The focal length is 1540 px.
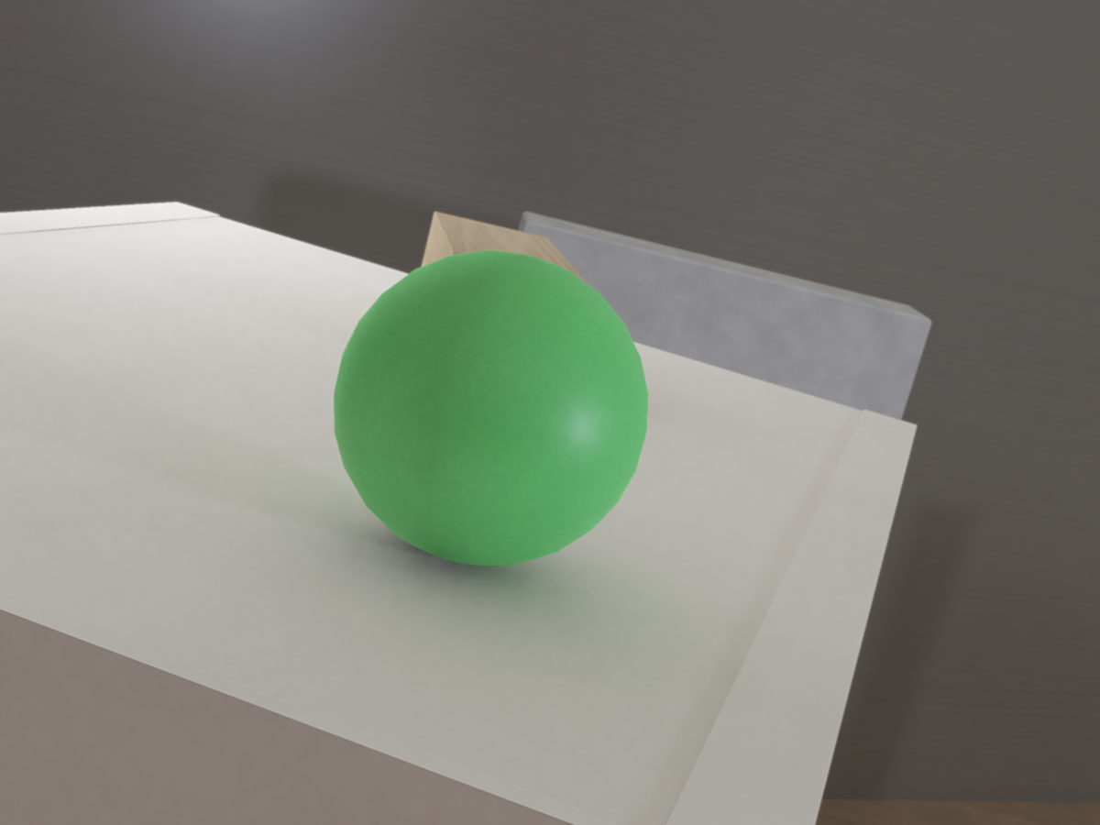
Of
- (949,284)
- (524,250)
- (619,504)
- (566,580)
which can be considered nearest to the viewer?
(566,580)

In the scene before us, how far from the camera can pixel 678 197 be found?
3.35 m

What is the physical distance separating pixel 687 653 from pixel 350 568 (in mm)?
51

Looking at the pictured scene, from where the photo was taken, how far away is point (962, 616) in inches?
160.41

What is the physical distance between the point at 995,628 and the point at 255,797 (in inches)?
164.49

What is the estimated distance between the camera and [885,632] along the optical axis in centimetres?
398.5

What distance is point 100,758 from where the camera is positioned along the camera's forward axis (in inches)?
7.22

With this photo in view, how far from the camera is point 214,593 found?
20.4 cm

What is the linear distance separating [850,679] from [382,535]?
0.07 meters

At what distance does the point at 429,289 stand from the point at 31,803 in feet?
0.29

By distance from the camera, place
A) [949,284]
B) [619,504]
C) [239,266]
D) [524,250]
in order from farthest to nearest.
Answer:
[949,284] > [239,266] > [524,250] > [619,504]

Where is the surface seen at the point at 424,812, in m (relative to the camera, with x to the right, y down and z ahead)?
(-0.014, 0.045, 0.173)

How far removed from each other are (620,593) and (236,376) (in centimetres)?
10.8

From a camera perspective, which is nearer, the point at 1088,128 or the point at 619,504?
the point at 619,504

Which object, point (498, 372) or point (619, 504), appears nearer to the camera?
point (498, 372)

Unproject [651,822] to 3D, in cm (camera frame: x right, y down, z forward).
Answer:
(1.1, 4.6, 17.3)

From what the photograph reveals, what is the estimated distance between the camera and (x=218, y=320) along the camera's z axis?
1.172ft

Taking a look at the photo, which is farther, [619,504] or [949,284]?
[949,284]

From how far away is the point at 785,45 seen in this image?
3.33 meters

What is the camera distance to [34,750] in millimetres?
186

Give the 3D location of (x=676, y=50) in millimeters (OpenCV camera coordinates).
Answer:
(264, -758, 3236)

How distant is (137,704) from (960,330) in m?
3.75

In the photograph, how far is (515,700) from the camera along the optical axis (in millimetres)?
196
